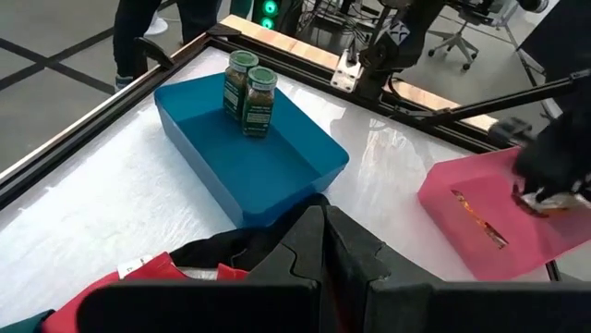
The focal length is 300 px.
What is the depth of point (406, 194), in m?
0.508
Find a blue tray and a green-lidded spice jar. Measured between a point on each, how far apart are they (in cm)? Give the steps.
Blue tray: at (259, 174), depth ≈ 46.2 cm
Green-lidded spice jar: at (243, 59), depth ≈ 46.1 cm
Offset across the image ≈ 17.9 cm
Depth offset = 46.2 − 46.1 = 0.1 cm
Total distance = √(offset across the image² + depth offset²) = √(17.9² + 0.1²) = 17.9 cm
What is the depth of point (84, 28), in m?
2.061
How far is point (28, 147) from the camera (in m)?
1.370
